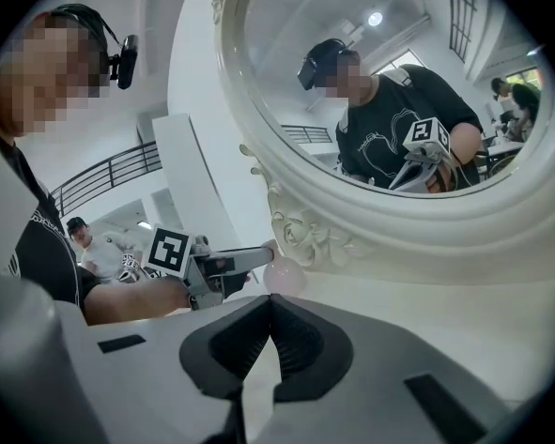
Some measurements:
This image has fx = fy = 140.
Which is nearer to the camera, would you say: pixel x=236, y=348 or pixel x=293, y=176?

pixel x=236, y=348

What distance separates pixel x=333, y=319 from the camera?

2.6 inches

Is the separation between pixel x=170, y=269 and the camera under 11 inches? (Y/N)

Y

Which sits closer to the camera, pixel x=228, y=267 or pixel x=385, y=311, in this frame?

pixel x=385, y=311

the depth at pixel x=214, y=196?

29.9 inches

